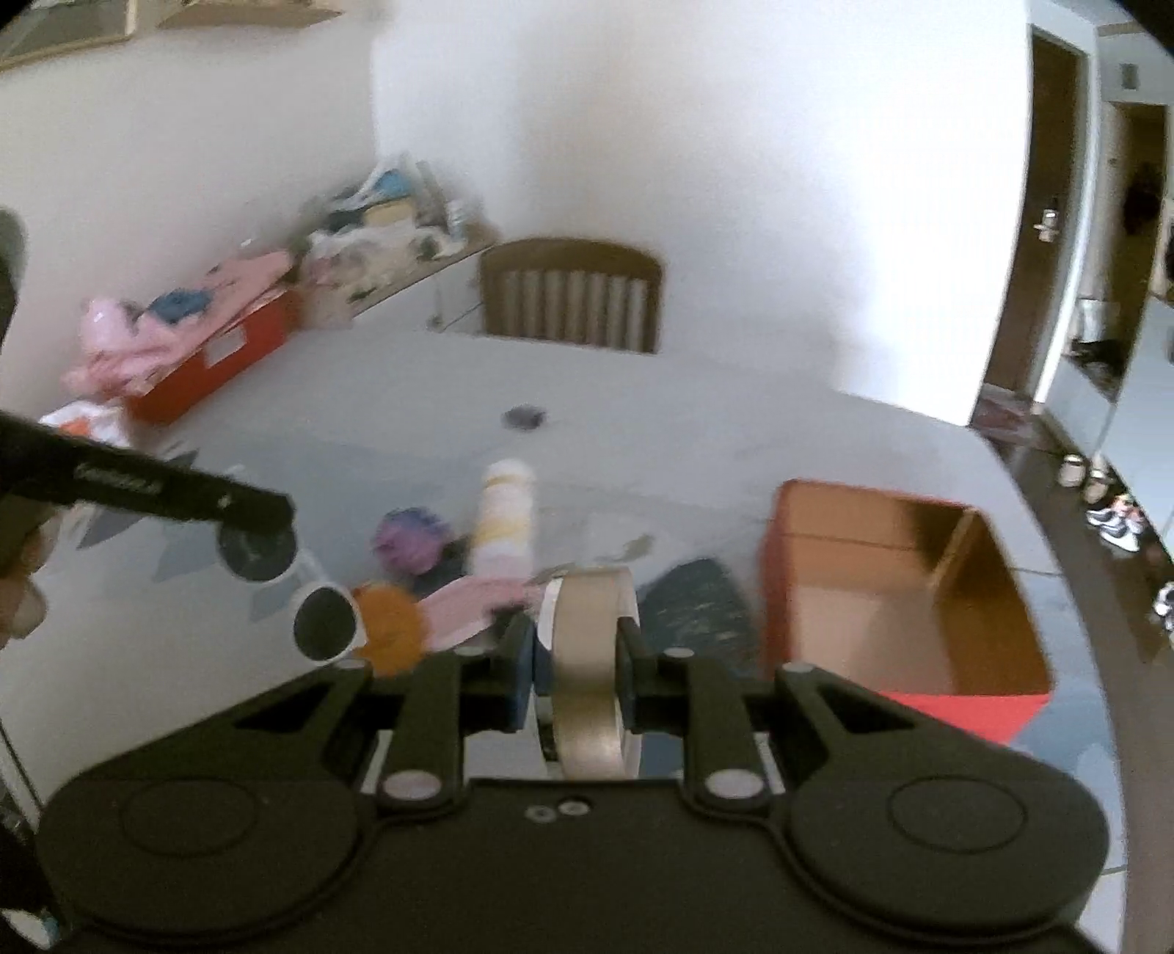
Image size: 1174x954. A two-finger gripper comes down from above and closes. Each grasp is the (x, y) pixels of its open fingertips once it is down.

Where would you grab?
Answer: [[365, 572], [462, 537]]

